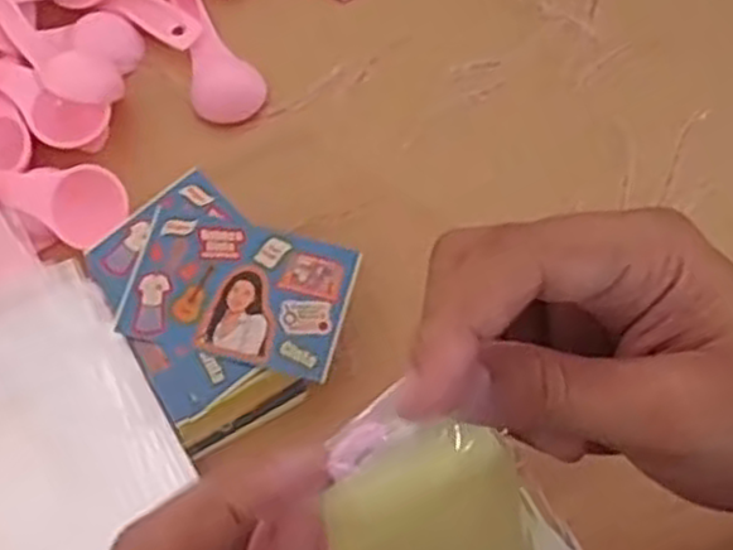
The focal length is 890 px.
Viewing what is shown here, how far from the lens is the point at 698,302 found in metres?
0.236

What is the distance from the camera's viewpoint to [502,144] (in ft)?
1.398

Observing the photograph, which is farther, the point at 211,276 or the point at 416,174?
the point at 416,174

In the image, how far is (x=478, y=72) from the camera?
44.1cm

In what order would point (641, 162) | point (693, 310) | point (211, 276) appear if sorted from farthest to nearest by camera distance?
point (641, 162)
point (211, 276)
point (693, 310)

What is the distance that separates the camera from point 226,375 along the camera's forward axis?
36.2 cm

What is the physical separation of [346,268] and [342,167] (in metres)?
0.066

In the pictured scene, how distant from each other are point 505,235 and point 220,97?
0.819 ft

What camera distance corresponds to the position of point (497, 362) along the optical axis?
0.240 m

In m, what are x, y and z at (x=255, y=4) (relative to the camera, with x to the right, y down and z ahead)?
(-0.056, -0.136, 0.468)

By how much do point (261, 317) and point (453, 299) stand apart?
159 millimetres

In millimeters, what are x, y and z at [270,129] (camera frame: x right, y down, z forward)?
(-45, -69, 434)

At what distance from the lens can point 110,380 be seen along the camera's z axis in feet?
1.210

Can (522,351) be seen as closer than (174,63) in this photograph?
Yes

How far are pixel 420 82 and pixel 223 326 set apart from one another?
160 millimetres

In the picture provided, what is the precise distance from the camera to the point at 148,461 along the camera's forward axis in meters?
0.357

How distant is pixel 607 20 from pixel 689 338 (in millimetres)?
257

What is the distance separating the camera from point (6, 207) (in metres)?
0.408

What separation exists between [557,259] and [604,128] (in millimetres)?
218

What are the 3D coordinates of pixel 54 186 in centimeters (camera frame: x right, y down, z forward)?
(-13.8, -3.9, 40.8)

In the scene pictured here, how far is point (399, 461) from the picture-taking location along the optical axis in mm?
247

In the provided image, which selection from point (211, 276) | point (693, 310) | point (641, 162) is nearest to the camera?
point (693, 310)
